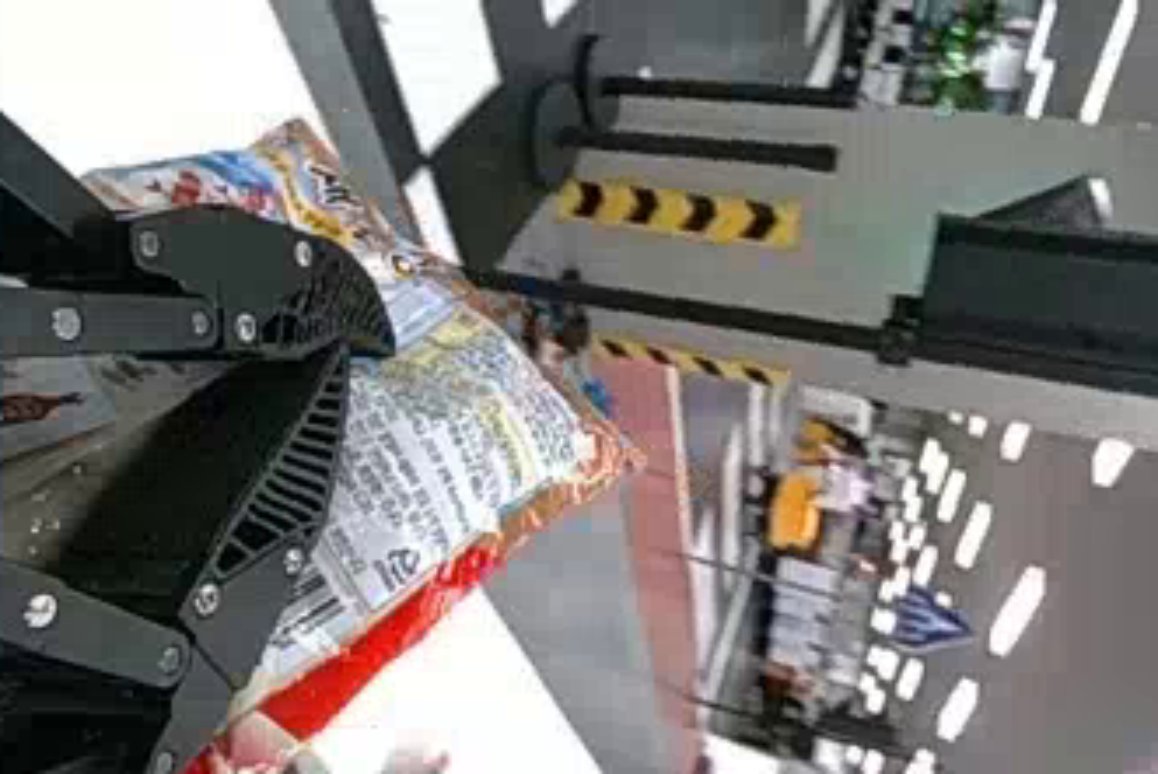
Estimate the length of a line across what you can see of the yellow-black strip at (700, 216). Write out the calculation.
Physical size ≈ 79.8 cm
Edge pixels: (557, 201), (801, 227)
Size in the image = √((801 - 557)² + (227 - 201)²) = 245 px
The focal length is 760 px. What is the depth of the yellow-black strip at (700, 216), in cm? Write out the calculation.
Distance = focal length × physical size / size in the image = 760 × 79.8 / 245 = 247.5 cm
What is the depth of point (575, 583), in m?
3.45
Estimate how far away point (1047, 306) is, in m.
1.42
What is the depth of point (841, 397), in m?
9.02
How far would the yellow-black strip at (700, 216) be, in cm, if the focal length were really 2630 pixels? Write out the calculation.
Distance = focal length × physical size / size in the image = 2630 × 79.8 / 245 = 856.6 cm
